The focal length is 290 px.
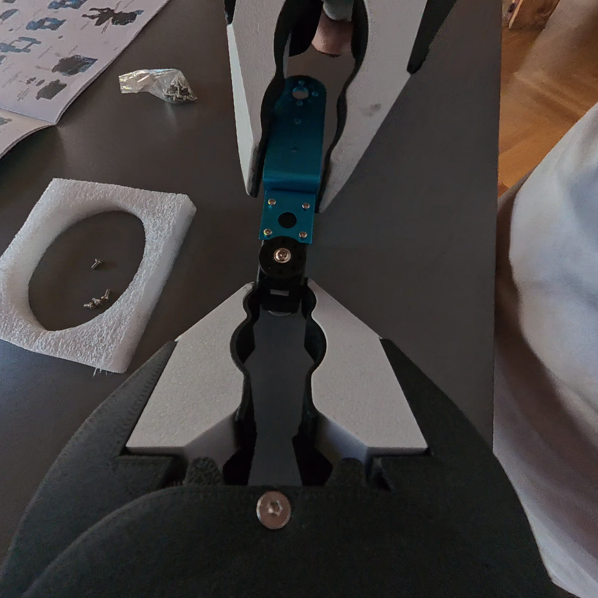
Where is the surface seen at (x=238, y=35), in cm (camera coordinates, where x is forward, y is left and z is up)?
(11.8, 2.5, 10.6)

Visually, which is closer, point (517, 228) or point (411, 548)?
point (411, 548)

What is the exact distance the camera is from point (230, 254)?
0.597 ft

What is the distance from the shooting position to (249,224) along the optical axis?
0.190 m

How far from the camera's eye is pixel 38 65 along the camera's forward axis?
28.9 centimetres

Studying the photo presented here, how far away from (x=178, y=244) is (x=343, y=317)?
4.99 inches

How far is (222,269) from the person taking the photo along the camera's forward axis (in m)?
0.178

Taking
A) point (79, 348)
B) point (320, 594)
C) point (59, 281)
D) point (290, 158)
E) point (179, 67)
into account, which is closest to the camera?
point (320, 594)

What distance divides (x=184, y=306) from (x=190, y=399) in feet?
0.356

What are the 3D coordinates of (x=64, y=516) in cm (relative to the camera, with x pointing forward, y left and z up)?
(4.9, 4.3, -4.0)

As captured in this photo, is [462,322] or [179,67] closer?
[462,322]

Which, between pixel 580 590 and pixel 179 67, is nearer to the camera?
pixel 580 590

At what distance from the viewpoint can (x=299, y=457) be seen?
13.3cm

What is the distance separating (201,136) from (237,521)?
0.254 metres

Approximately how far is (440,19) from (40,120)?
325 mm

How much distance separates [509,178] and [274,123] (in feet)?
5.705

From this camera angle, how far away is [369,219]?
0.599 ft

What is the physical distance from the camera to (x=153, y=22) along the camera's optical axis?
301mm

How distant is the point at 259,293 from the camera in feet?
0.404

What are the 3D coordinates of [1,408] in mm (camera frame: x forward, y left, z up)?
(154, 173, -64)

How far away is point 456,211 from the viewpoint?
7.05 inches

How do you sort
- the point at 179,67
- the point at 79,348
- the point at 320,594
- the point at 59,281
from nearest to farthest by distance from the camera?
1. the point at 320,594
2. the point at 79,348
3. the point at 59,281
4. the point at 179,67

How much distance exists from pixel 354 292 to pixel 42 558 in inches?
5.85
